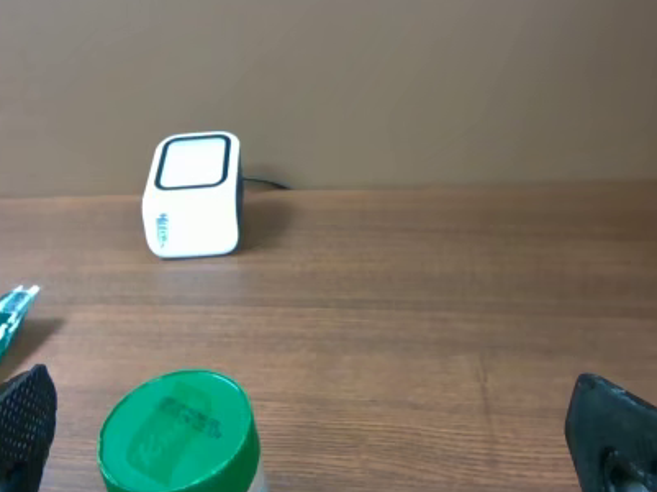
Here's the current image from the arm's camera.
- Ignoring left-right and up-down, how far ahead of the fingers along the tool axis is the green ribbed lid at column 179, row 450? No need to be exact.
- 8 cm
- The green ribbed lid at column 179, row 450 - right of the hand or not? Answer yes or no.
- No
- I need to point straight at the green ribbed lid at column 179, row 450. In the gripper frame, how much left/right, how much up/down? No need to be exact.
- 5 cm to the left, then 11 cm down
